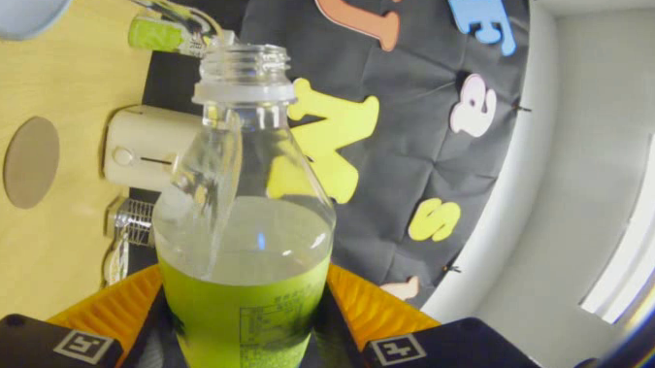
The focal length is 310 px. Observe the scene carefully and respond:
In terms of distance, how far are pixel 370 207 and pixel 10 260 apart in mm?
956

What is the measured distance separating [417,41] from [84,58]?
33.80 inches

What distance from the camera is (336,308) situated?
0.362 ft

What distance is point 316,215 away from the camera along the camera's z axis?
0.338 ft

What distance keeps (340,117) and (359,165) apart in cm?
18.5

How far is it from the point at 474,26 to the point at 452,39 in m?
0.14

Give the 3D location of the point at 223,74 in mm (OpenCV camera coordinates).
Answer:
(-31, -39, 87)

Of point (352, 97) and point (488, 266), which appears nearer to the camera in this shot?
point (352, 97)

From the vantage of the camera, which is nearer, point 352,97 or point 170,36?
point 170,36

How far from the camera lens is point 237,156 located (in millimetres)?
92

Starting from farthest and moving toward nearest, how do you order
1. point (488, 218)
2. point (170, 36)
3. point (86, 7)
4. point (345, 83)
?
point (488, 218) > point (345, 83) > point (170, 36) > point (86, 7)

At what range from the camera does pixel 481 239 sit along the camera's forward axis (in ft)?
4.41

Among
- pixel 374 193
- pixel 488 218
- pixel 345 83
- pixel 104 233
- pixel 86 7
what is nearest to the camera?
pixel 86 7

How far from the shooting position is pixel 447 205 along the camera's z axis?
3.808ft

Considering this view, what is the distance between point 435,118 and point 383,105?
0.22 meters

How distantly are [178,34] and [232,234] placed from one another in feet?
1.46

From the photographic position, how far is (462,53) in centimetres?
91.2

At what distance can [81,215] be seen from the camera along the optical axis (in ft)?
1.37

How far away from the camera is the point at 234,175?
0.09 m

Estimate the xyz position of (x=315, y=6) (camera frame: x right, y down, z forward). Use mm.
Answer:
(-4, -492, 653)

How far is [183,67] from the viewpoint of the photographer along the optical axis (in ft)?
1.95

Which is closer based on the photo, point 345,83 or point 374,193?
point 345,83

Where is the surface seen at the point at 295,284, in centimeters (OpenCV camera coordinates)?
(-0.9, 3.7, 9.6)
